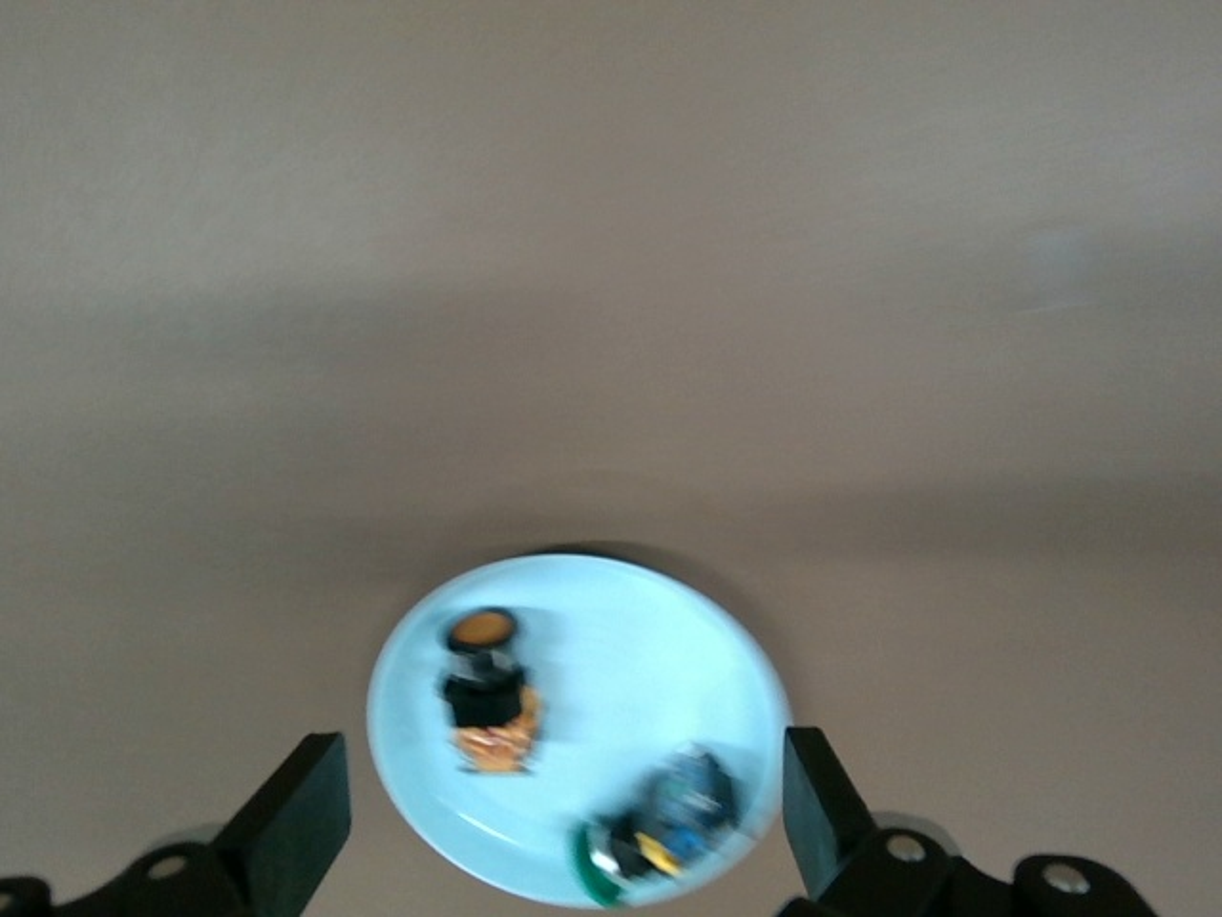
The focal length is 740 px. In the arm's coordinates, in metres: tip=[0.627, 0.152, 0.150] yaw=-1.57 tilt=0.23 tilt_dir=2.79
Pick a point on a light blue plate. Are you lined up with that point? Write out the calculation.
Light blue plate: pixel (642, 669)
Going straight down, the gripper lands at: (622, 501)
Error right in the image ≈ 0.008 m
Error up in the image ≈ -0.080 m
Image right, in the arm's axes = (cos(yaw), sin(yaw)) = (cos(-1.57), sin(-1.57)) = (0.001, -1.000)
Image up, in the arm's axes = (-sin(yaw), cos(yaw)) = (1.000, 0.001)
Move = error right × image right + error up × image up = 0.008 × (0.001, -1.000) + (-0.080) × (1.000, 0.001) = (-0.080, -0.008) m
Goal = tip + move = (0.627, 0.152) + (-0.080, -0.008) = (0.547, 0.144) m
Length of the move = √((-0.080)² + (-0.008)²) = 0.080 m
Lined up (within 0.02 m)? 0.080 ≥ 0.02, so no
